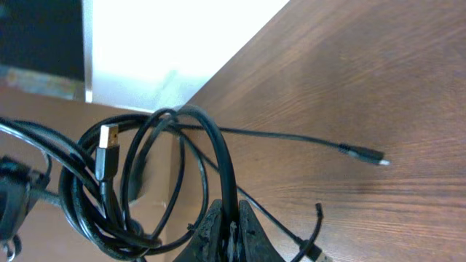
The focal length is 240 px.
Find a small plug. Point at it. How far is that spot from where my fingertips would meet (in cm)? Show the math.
Where the fingertips would meet: at (230, 216), depth ~ 9.5 cm
Small plug: at (369, 156), depth ~ 30.5 cm
Forward = object depth - fingertip depth = 30.5 - 9.5 = 21.0 cm
Right of the fingertips ~ 18.0 cm
Down from the fingertips ~ -0.1 cm
Straight-line distance = sqrt(forward**2 + right**2 + down**2) = sqrt(21.0**2 + 18.0**2 + (-0.1)**2) = 27.7 cm
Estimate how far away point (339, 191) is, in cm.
33.5
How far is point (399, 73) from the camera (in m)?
0.288
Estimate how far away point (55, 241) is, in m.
0.826
